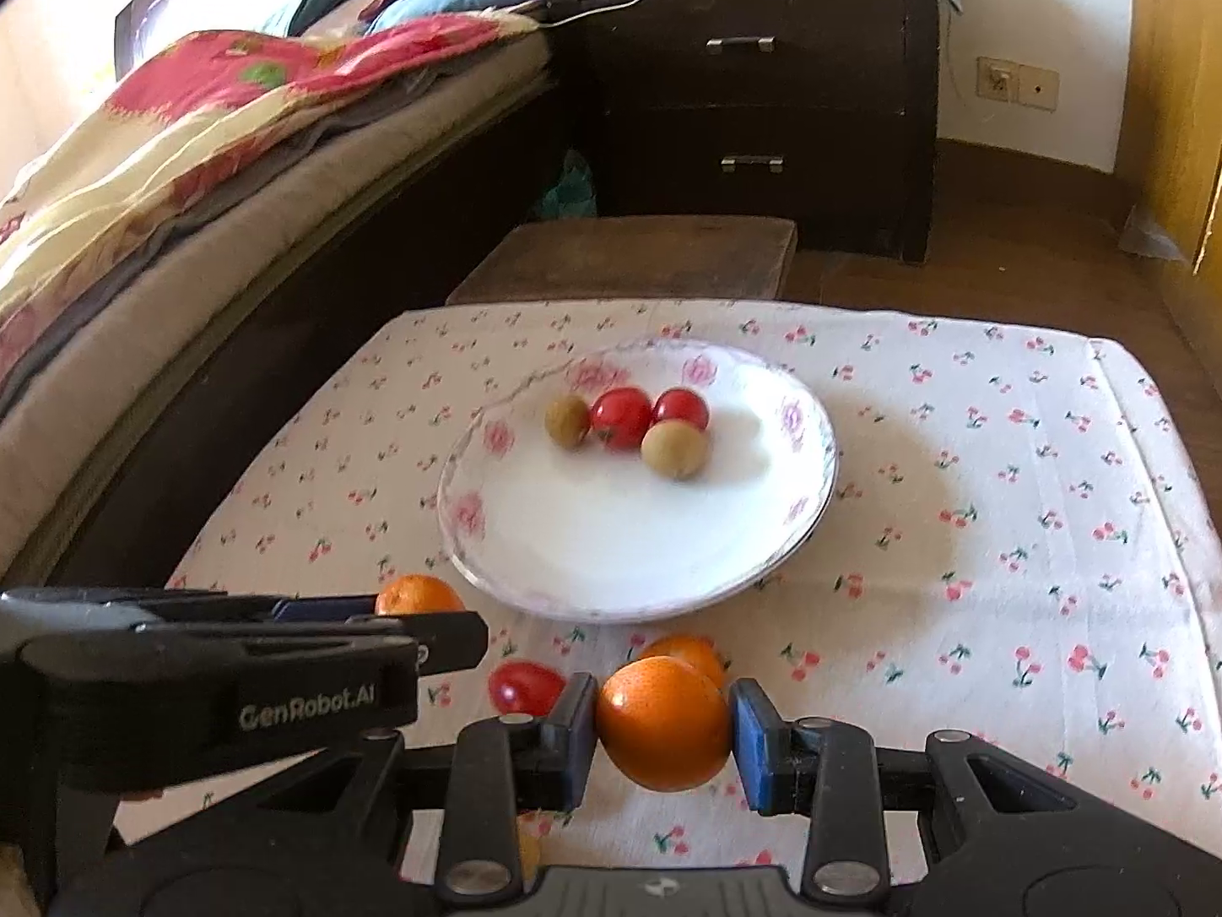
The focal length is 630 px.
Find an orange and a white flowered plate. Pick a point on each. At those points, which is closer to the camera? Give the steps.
Orange: at (662, 718), depth ~ 12.7 cm
White flowered plate: at (572, 535), depth ~ 29.6 cm
Comparison: 12.7 < 29.6
Closer: orange
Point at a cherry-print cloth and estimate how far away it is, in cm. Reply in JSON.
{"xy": [1008, 570], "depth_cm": 25.2}
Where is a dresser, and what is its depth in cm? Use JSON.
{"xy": [760, 86], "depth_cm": 72.4}
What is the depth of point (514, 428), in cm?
33.1
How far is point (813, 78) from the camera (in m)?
0.693
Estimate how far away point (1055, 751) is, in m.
0.199
